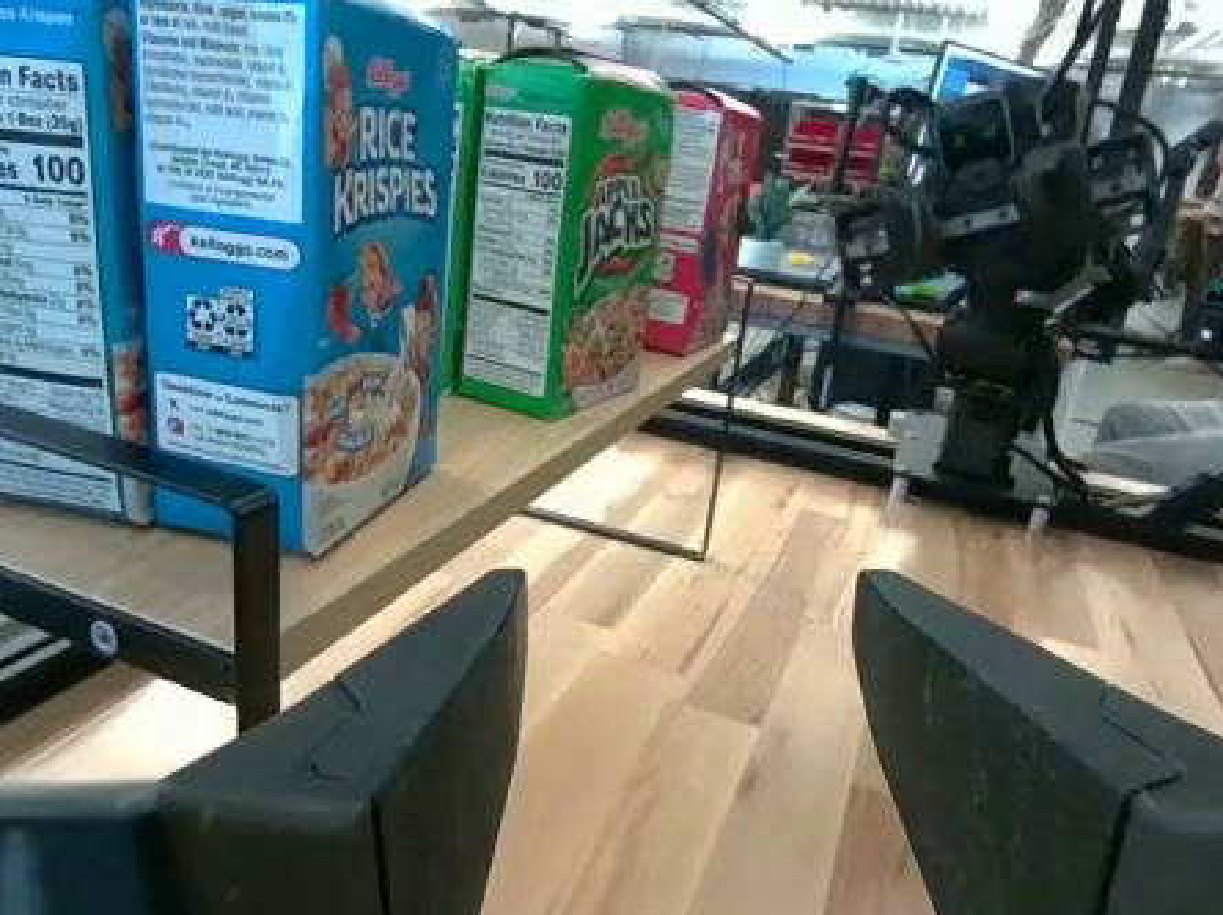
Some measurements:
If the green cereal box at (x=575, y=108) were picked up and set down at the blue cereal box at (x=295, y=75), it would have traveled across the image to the left.
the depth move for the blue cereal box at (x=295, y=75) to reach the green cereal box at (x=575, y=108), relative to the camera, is farther
